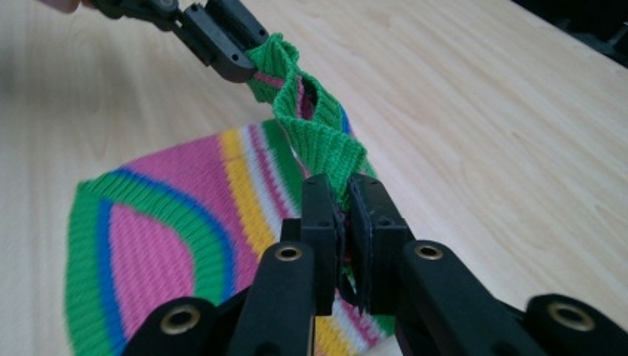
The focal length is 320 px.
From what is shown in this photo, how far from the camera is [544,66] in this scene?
31.2cm

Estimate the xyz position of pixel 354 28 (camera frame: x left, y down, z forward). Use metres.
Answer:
(-0.043, -0.155, 0.331)

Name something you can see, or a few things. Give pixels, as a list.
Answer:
- twisted collar [304,111]

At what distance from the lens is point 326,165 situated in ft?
0.34

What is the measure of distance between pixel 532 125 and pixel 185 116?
0.28 metres

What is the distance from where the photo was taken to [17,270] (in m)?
0.17

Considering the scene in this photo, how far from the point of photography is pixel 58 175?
0.21m

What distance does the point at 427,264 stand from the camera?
6.4 centimetres

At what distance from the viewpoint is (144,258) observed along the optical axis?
0.18 m

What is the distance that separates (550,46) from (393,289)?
37.9 cm

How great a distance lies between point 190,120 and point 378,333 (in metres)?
0.19

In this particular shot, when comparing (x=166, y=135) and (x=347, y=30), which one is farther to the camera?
(x=347, y=30)

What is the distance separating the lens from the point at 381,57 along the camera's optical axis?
0.31 meters

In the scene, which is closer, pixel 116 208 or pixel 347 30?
pixel 116 208

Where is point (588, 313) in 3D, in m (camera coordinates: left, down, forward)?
(-0.047, 0.023, 0.054)

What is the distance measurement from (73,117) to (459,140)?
11.57 inches

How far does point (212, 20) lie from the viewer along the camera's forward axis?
0.16 meters

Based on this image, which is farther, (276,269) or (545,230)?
(545,230)
